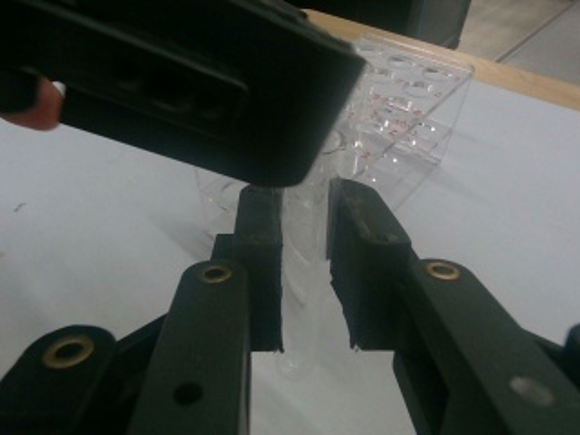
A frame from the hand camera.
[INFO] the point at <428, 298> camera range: 0.066 m.
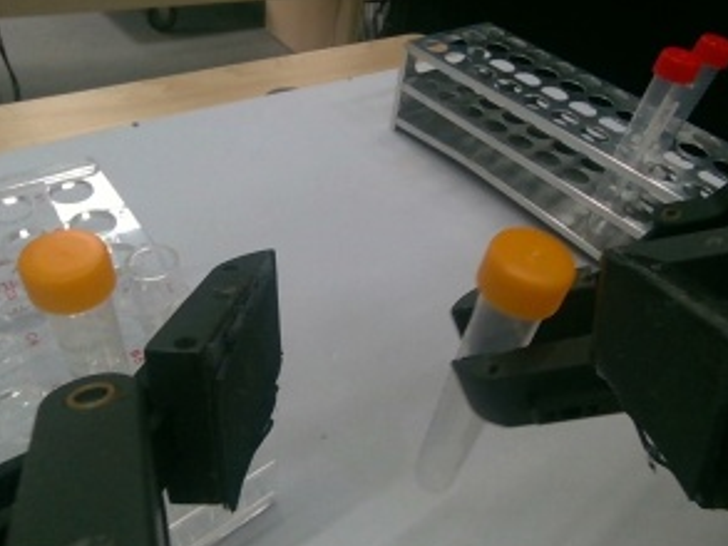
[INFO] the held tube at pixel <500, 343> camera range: 0.133 m.
